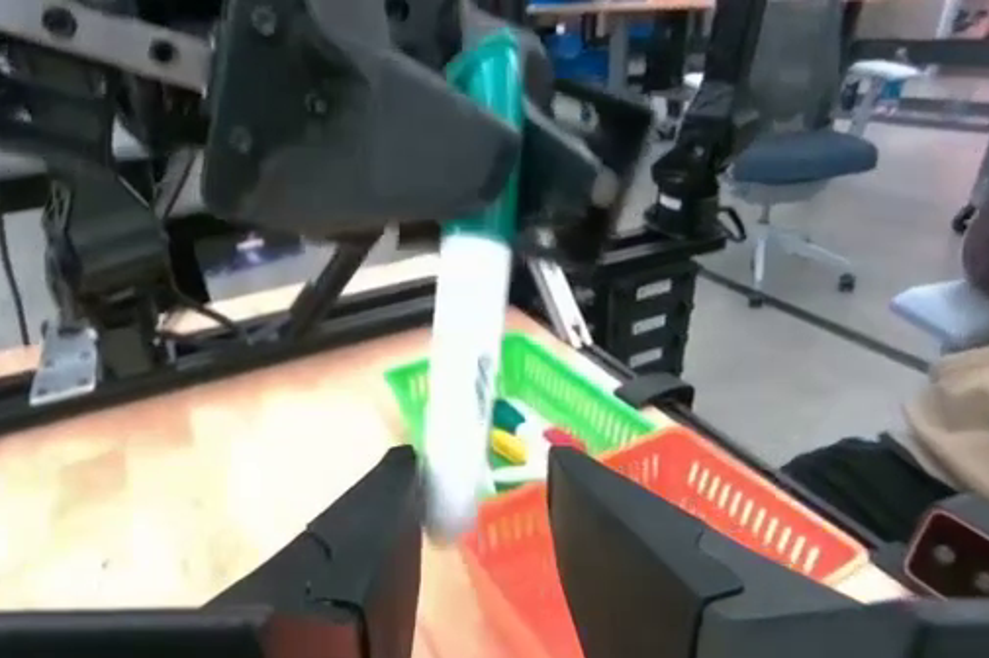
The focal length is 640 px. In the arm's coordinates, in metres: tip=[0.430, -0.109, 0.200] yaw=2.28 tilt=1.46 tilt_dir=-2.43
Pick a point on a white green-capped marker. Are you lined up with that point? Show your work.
White green-capped marker: at (470, 353)
Where the gripper would land if lowered vertically: (478, 469)
Error right in the picture: about 0.000 m
Error up in the picture: about 0.005 m
Picture right, in the arm's axes = (cos(yaw), sin(yaw)) = (cos(2.28), sin(2.28)) = (-0.651, 0.759)
Picture up, in the arm's axes = (-sin(yaw), cos(yaw)) = (-0.759, -0.651)
Move = error right * picture right + error up * picture up = 0.000 * (-0.651, 0.759) + 0.005 * (-0.759, -0.651) = (-0.004, -0.003) m
New position = tip + move = (0.430, -0.109) + (-0.004, -0.003) = (0.426, -0.112) m
Length of the move = sqrt((-0.004)^2 + (-0.003)^2) = 0.005 m
Lined up (within 0.02 m)? 0.005 < 0.02, so yes
